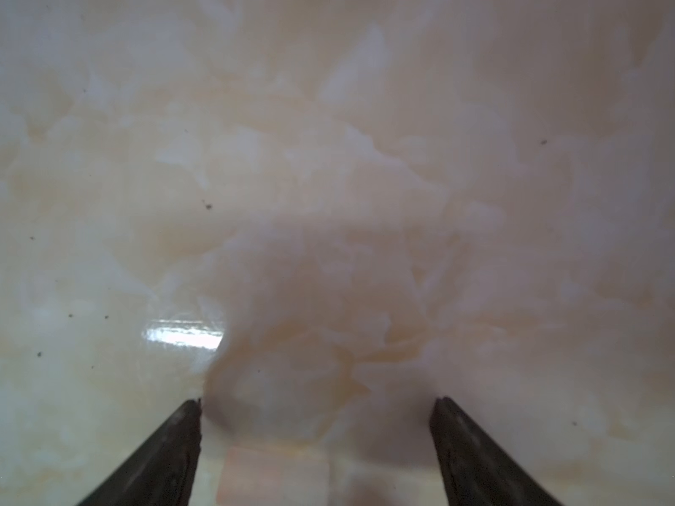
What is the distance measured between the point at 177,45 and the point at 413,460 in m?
0.148

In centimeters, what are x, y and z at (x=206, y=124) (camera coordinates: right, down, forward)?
(-4.0, -3.7, 8.3)

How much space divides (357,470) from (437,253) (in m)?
0.078

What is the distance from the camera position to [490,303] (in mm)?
95

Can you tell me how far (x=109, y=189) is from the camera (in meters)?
0.085

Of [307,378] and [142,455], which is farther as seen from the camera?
[307,378]

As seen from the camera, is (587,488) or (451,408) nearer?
(451,408)

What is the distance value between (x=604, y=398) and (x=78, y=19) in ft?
0.656

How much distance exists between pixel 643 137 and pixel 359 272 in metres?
0.090

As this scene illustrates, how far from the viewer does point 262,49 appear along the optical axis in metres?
0.081

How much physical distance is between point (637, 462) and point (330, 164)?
0.468 feet

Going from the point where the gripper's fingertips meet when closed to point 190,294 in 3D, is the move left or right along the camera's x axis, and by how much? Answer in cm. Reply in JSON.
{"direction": "left", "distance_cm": 4.1}

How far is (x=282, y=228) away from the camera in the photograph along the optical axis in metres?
0.089

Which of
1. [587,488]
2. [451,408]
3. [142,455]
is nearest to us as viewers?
[142,455]

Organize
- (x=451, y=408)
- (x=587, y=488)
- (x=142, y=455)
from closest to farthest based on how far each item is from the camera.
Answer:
(x=142, y=455) < (x=451, y=408) < (x=587, y=488)

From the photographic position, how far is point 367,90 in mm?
84

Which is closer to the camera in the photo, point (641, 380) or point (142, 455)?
point (142, 455)

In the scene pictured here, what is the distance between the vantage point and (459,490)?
0.082m

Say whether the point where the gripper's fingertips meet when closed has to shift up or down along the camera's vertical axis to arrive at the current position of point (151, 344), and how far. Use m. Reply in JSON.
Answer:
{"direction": "up", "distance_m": 0.021}

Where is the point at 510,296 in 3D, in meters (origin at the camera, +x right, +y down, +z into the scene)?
(0.055, 0.013, 0.095)

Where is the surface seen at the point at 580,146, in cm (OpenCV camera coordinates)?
(7.1, -2.9, 8.9)

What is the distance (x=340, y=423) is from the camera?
0.100 m

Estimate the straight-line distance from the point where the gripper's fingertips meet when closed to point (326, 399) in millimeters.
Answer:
7

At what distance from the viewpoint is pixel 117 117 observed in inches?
3.22

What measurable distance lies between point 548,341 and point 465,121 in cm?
7.1

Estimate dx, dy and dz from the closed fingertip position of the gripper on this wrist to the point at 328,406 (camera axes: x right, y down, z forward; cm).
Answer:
(0.5, -0.1, 0.5)

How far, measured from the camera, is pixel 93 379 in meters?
0.094
